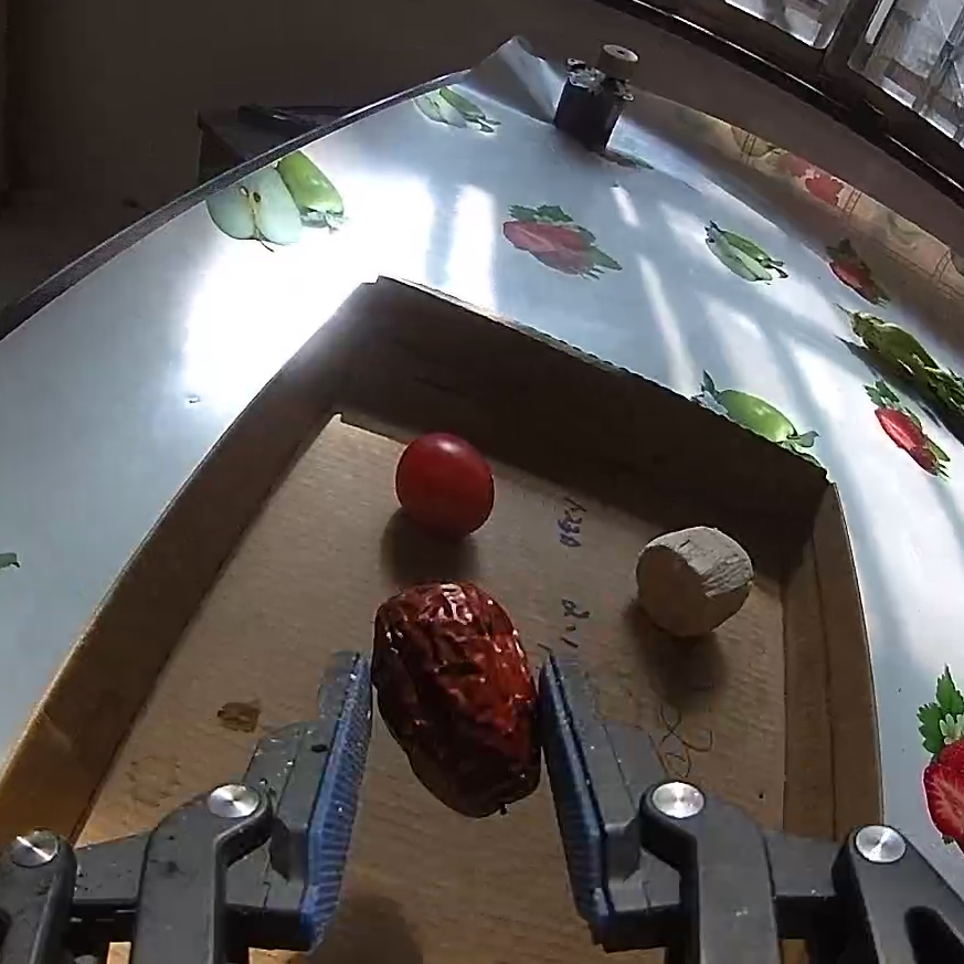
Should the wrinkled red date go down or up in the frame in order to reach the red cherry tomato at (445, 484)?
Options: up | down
up
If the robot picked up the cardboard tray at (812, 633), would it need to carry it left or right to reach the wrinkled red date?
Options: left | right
left
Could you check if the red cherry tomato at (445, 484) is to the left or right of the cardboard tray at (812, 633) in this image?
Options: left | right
left
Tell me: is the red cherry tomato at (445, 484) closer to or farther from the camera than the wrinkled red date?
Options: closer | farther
farther
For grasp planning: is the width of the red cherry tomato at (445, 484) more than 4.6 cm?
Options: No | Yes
No
